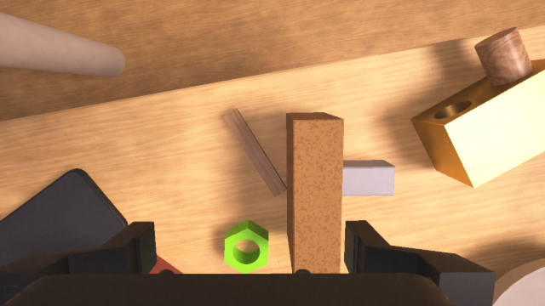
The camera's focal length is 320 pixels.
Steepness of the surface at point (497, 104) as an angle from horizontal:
0°
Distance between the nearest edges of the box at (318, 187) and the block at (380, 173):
0.8 centimetres
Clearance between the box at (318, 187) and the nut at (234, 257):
1.7 centimetres
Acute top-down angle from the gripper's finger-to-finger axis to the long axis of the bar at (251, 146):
59°
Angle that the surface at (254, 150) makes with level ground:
1°
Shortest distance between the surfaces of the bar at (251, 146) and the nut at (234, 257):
3.3 centimetres
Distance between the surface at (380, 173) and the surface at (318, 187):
7.5 centimetres
